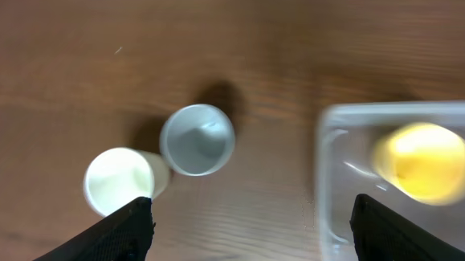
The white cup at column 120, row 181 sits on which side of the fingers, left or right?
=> left
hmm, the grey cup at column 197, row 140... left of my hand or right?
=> left
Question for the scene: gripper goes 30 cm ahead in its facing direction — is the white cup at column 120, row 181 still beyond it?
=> no
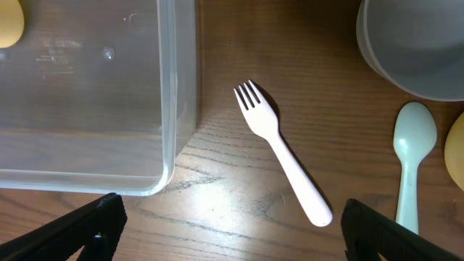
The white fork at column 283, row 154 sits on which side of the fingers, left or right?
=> right
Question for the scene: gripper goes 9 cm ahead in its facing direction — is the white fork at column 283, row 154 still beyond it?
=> yes
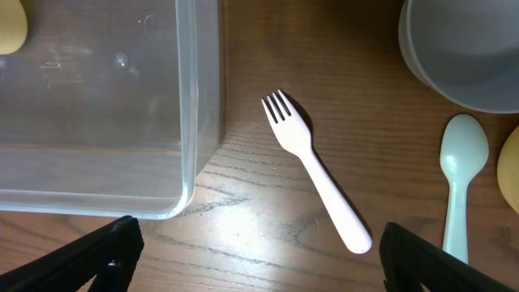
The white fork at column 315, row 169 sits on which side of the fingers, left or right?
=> right
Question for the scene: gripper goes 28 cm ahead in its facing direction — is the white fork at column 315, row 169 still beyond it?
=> no
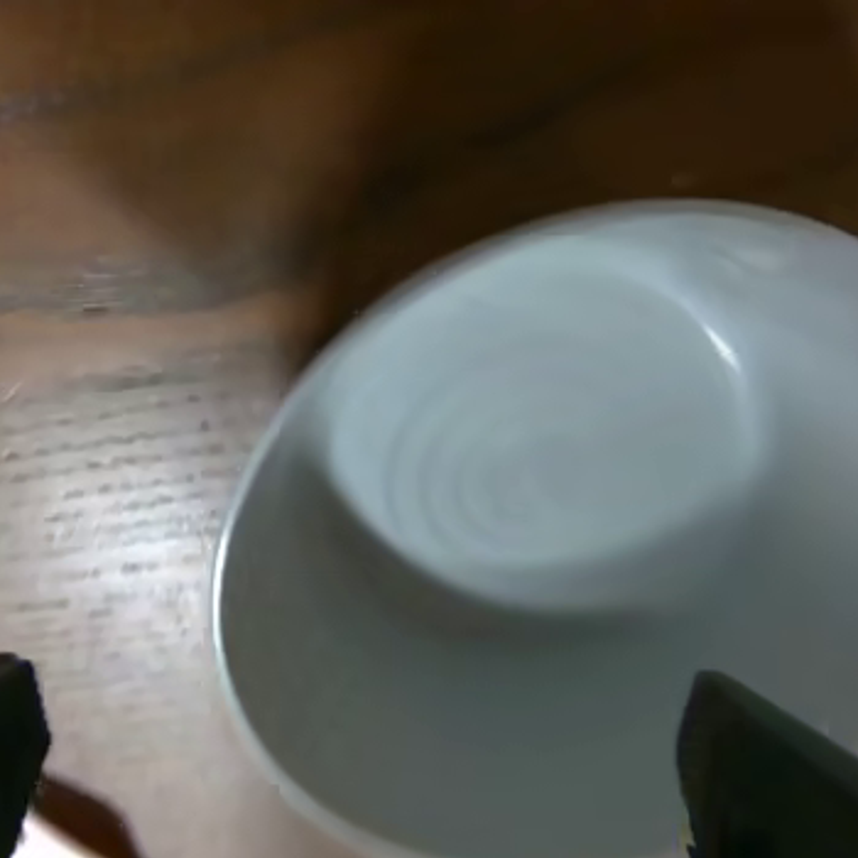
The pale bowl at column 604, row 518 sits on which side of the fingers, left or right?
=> right
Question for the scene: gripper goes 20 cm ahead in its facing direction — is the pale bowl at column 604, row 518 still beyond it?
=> no
